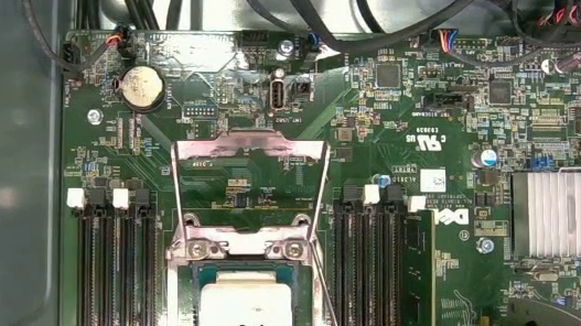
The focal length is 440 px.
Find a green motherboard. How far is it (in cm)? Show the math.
Pixel: (422, 137)
Edge pixels: (62, 225), (524, 225)
Apparent size = 524 - 62 = 462 px
True size: about 22.8 cm
Depth = focal length * true size / apparent size = 440 * 22.8 / 462 = 21.7 cm
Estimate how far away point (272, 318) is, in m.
0.204
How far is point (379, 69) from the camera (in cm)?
22.1
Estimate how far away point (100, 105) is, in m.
0.216
